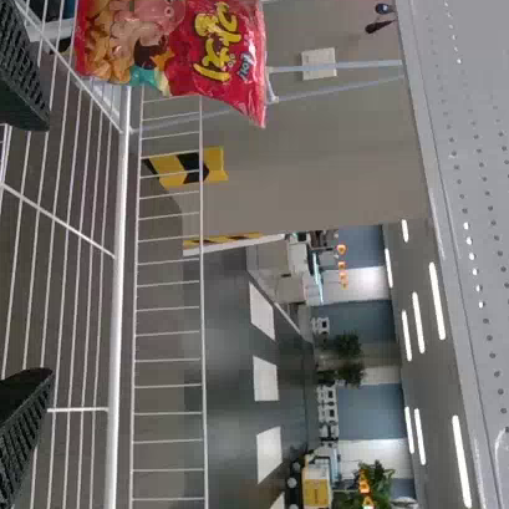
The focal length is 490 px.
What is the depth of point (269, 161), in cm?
170.6
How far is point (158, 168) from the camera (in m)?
1.789
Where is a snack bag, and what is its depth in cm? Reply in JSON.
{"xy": [146, 29], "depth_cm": 52.0}
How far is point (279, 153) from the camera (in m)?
1.705
